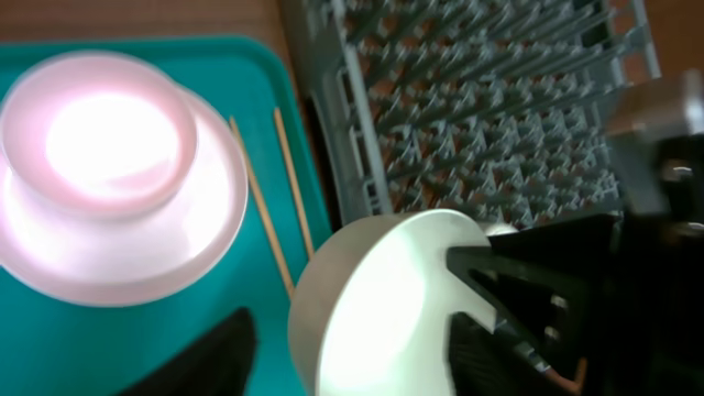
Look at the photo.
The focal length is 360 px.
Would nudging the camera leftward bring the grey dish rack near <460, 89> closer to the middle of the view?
no
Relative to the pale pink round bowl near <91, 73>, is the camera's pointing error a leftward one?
no
